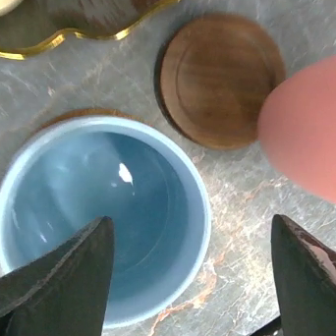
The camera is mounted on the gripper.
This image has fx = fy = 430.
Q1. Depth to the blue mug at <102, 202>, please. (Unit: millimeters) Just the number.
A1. 261

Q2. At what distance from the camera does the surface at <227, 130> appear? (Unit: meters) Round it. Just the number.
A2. 0.28

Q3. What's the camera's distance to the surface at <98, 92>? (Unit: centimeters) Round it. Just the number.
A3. 27

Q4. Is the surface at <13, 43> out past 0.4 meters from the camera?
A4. no

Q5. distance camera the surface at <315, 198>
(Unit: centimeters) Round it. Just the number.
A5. 31

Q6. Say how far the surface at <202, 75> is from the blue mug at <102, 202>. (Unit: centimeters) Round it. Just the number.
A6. 10

